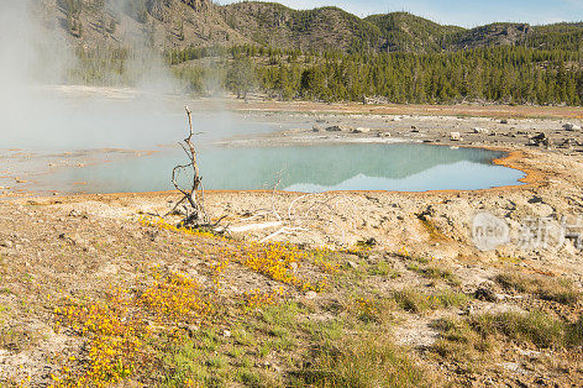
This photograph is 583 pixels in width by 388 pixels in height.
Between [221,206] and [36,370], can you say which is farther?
[221,206]

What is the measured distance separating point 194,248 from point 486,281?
6.88m

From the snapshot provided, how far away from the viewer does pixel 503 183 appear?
2483 centimetres

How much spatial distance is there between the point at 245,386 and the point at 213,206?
11504 mm

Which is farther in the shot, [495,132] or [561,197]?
[495,132]

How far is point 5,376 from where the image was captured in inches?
218

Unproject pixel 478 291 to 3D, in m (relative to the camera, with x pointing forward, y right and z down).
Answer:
(10.09, 3.87, 2.05)

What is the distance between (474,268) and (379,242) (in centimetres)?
304

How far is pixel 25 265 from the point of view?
891 cm

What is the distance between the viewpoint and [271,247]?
12.3 meters

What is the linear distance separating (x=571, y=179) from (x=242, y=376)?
23.5m

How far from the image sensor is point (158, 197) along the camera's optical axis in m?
18.4

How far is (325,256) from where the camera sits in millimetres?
12040

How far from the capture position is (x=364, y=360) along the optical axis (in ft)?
21.4

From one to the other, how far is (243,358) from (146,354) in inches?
55.7

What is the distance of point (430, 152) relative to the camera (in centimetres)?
3679

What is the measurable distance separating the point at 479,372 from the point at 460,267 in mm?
5374

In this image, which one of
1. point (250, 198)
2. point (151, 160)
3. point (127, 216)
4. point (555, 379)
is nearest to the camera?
point (555, 379)

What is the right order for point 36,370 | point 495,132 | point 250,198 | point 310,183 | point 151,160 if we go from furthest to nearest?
point 495,132
point 151,160
point 310,183
point 250,198
point 36,370

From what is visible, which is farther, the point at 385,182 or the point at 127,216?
the point at 385,182

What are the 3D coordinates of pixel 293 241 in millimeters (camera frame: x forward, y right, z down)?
(13866, 21, 1428)

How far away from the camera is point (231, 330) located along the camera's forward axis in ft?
24.7

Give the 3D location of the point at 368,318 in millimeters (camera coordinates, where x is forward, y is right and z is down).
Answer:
(8524, 1373, 2260)
